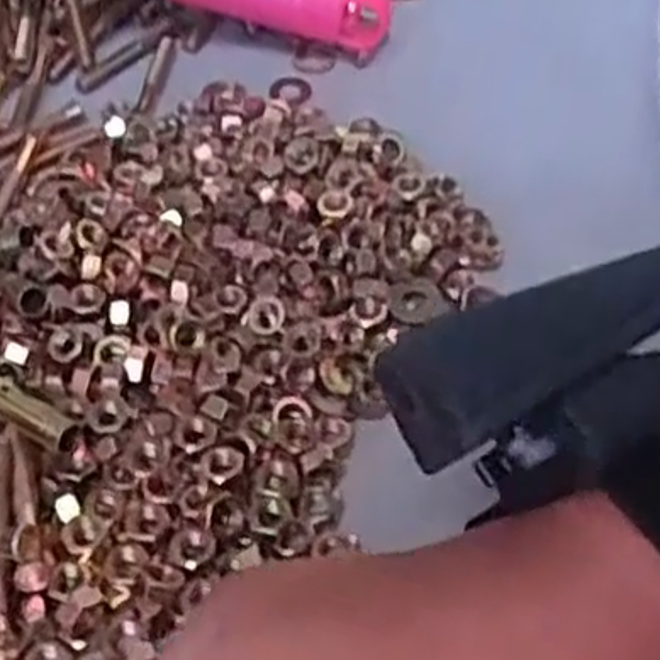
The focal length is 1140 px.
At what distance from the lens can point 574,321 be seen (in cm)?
24.3

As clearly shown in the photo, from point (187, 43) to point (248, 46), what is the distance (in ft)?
0.080

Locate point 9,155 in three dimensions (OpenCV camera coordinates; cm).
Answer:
(-11.5, -6.3, 40.1)

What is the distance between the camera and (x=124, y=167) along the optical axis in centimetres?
37.6

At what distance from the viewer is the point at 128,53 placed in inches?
17.48

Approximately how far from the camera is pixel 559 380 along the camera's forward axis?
0.764ft

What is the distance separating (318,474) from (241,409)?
28 millimetres

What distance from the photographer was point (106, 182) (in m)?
0.374

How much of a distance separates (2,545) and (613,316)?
0.513 feet

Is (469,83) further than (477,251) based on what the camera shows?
Yes

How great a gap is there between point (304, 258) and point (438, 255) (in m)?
0.043

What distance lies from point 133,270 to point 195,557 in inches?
3.89

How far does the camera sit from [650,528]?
0.231 metres

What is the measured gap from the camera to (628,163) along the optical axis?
418 millimetres

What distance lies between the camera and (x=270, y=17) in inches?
17.01

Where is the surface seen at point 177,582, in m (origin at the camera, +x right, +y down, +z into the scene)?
(-0.039, 0.064, 0.286)

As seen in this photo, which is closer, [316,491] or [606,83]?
[316,491]

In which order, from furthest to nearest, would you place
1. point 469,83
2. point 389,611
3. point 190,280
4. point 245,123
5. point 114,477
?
point 469,83
point 245,123
point 190,280
point 114,477
point 389,611

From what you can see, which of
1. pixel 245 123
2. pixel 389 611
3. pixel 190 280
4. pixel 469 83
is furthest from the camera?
pixel 469 83

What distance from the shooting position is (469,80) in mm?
443

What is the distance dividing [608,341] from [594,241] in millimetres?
183

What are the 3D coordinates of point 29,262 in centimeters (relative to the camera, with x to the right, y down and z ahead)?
(-9.4, -2.1, 35.1)
